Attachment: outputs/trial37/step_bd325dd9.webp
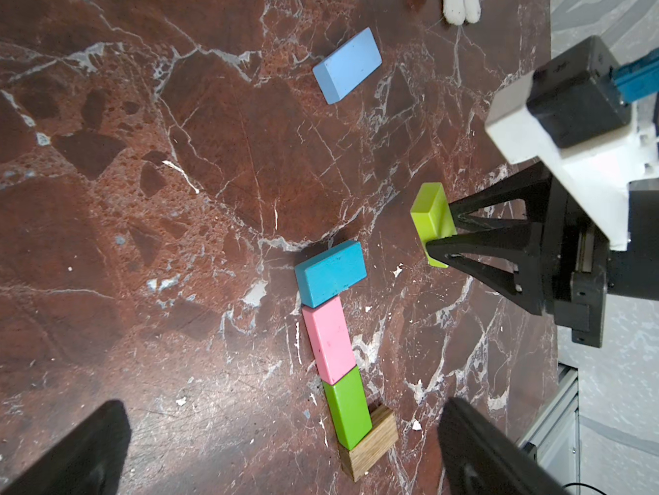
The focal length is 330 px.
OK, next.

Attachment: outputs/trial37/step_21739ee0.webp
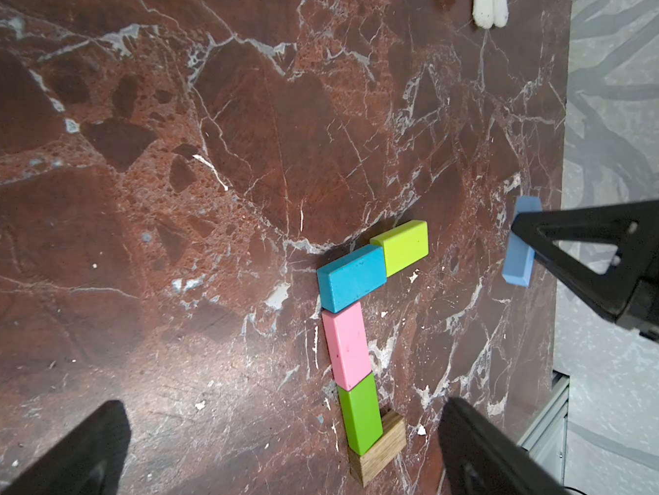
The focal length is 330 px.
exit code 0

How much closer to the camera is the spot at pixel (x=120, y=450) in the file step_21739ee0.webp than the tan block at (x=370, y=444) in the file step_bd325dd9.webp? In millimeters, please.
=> 217 millimeters
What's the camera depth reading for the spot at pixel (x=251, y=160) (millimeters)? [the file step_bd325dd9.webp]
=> around 222 millimeters
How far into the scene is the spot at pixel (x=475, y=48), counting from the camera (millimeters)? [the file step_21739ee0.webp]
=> around 362 millimeters
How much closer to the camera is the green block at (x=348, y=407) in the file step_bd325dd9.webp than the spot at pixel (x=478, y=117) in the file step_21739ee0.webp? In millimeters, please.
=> 101 millimeters
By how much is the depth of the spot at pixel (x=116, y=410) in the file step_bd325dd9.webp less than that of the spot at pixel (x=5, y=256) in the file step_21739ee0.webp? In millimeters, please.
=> 39 millimeters
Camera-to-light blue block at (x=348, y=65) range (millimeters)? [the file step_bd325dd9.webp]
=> around 254 millimeters
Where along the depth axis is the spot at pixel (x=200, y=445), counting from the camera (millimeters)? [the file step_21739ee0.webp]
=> around 201 millimeters
